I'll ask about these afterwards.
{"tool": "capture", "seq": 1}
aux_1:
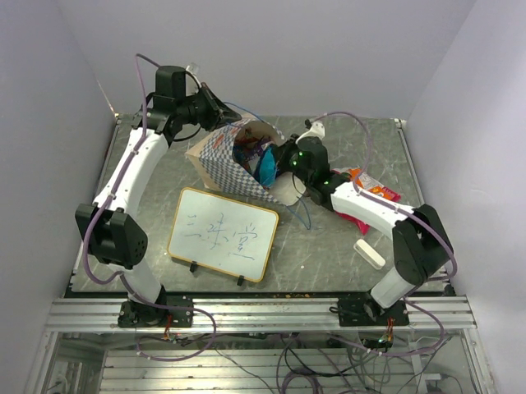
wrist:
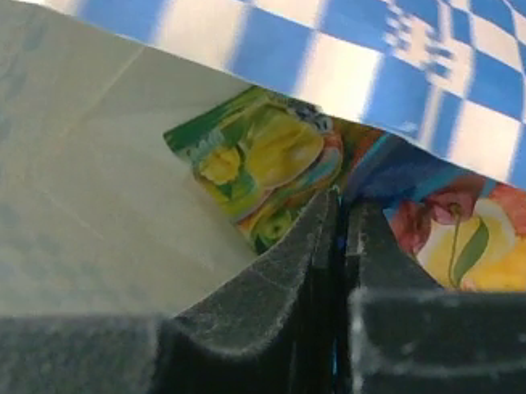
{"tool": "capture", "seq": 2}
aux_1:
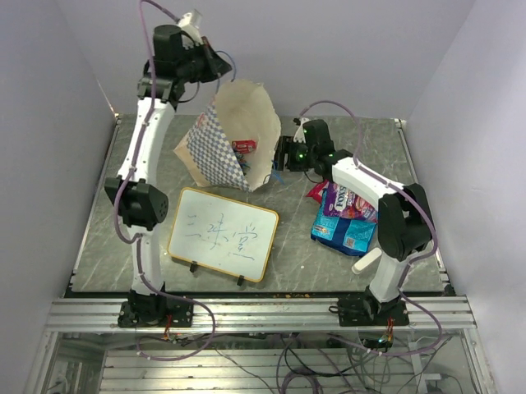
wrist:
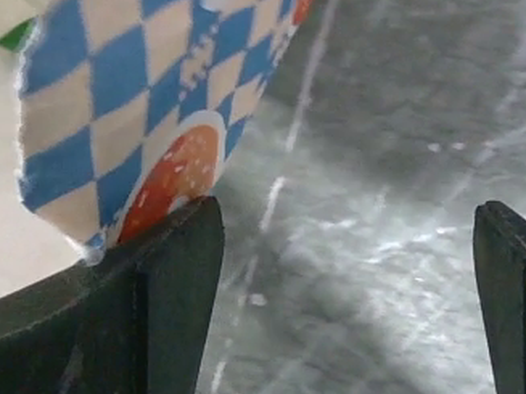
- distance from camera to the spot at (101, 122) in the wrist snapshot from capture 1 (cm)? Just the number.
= 38.3
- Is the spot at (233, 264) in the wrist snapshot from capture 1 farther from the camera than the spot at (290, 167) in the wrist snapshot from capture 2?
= yes
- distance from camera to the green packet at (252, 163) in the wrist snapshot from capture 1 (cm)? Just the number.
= 38.2
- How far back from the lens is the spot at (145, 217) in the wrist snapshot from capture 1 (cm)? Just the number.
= 38.2
